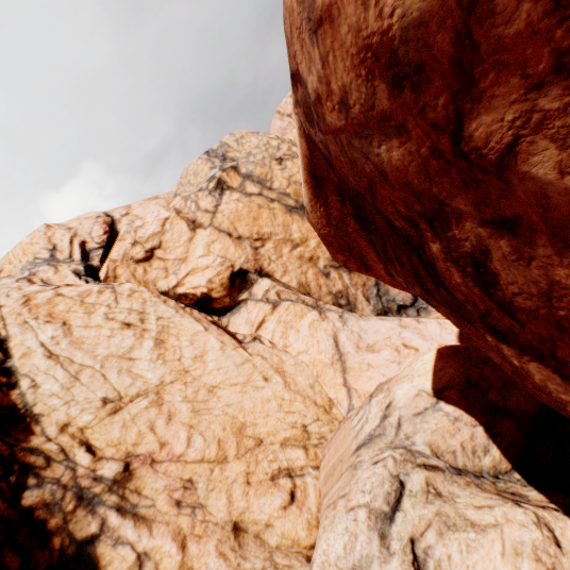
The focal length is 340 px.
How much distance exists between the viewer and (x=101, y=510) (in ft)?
36.6

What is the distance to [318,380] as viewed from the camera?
17.2 m

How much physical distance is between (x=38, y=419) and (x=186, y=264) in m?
11.6

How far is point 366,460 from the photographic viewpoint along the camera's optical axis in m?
10.1

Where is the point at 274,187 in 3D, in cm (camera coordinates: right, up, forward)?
(-79, 737, 2507)

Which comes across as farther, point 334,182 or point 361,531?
point 361,531

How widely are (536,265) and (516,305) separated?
1.73ft

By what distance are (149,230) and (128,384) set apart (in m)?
11.9

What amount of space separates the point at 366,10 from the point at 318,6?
1.59ft

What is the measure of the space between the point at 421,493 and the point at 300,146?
30.2 ft

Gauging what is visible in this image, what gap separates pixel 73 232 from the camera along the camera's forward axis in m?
23.8

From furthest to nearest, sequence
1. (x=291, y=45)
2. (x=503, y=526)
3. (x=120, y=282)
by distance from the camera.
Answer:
1. (x=120, y=282)
2. (x=503, y=526)
3. (x=291, y=45)

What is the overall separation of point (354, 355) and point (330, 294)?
22.9 feet

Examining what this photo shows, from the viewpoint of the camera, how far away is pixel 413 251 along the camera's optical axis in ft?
12.2

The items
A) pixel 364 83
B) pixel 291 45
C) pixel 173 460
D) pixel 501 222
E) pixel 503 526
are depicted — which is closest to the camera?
pixel 364 83

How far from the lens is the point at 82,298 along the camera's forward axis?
60.0ft

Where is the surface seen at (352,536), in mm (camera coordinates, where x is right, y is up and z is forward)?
(1597, -5990, 8646)

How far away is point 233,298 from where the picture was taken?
2173 centimetres

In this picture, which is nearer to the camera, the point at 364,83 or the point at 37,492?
the point at 364,83

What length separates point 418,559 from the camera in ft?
27.3

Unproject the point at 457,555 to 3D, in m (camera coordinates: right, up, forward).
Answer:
(3.86, -6.04, 8.23)

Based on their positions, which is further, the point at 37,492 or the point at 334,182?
the point at 37,492

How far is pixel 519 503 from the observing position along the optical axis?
28.5 ft
